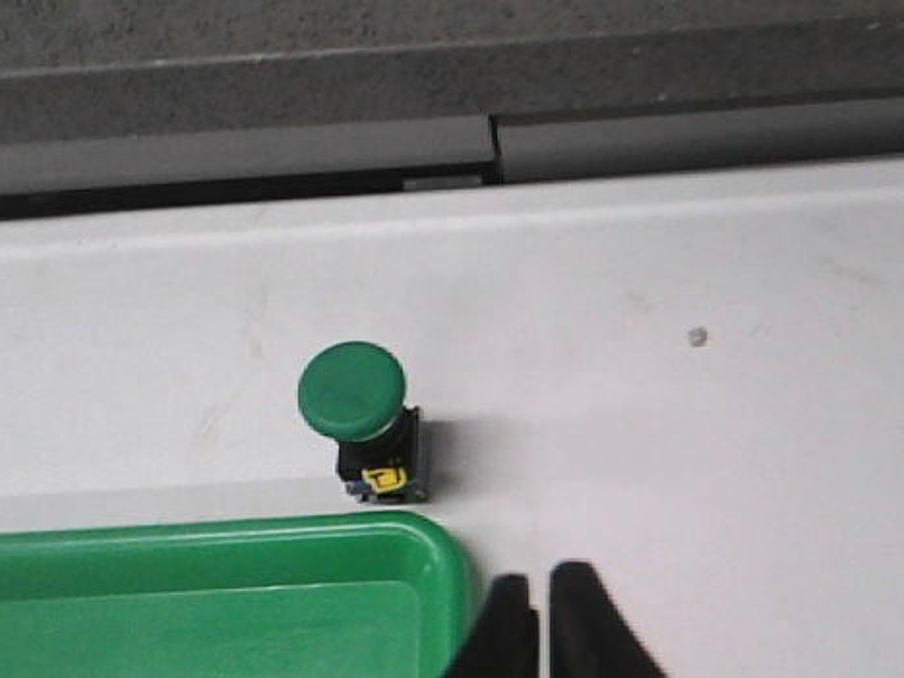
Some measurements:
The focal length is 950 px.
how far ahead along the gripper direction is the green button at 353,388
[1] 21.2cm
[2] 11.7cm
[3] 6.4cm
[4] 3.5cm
1

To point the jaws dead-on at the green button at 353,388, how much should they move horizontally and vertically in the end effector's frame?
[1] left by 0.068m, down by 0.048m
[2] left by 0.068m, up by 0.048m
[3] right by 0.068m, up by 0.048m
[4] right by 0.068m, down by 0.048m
1

